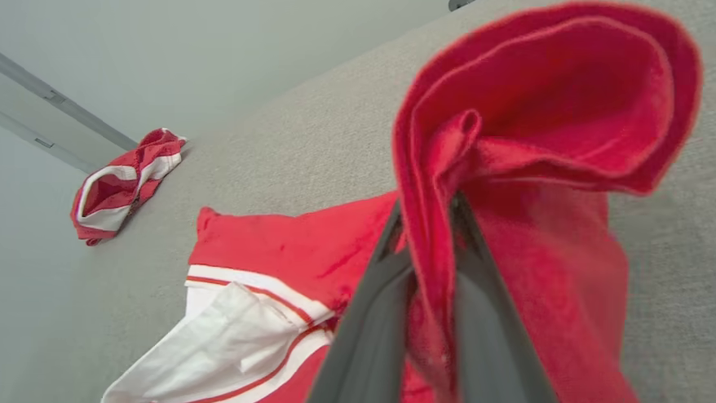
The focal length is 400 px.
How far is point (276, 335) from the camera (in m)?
0.249
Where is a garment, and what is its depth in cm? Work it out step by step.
Position in the image: (120, 187)
Edges: (76, 231), (171, 132)
Size in pixels = √((171 - 76)² + (231 - 132)²) = 137 px
True size ≈ 18.2 cm
Distance from the camera = focal length · true size / size in pixels = 400 · 18.2 / 137 = 53.1 cm
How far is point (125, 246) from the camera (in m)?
0.485
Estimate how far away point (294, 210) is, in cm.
32.5
